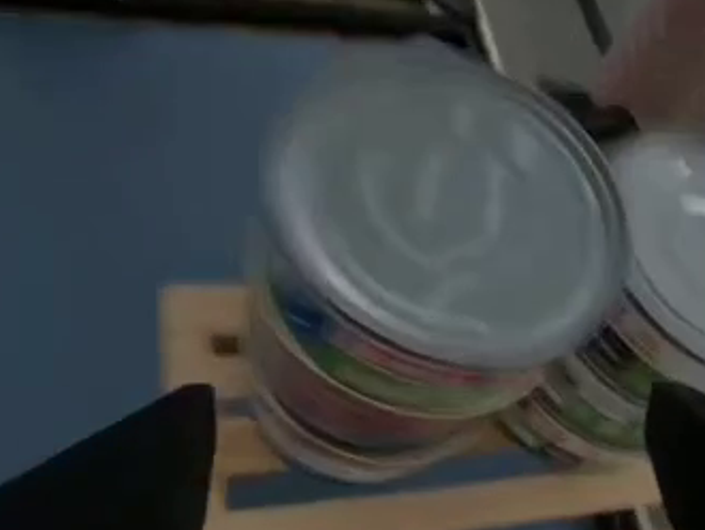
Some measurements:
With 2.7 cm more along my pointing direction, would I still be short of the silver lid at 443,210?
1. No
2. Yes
2
